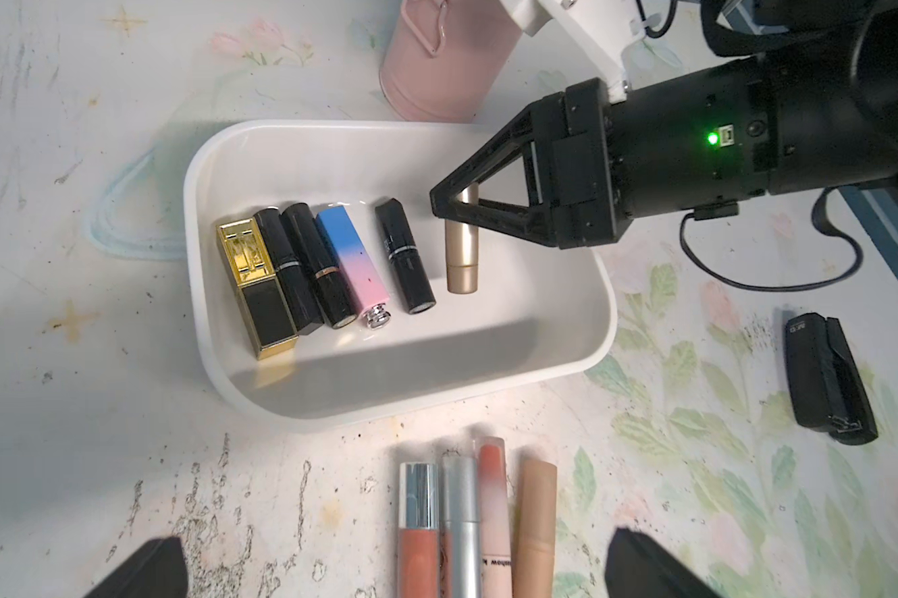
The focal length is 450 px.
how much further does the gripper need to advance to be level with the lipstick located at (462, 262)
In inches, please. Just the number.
7.1
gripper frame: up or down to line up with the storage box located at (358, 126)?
up
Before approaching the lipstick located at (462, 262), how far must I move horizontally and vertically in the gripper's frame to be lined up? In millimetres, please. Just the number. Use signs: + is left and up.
-40, -22
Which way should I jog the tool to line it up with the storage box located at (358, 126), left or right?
left
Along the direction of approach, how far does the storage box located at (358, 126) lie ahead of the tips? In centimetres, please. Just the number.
23.2
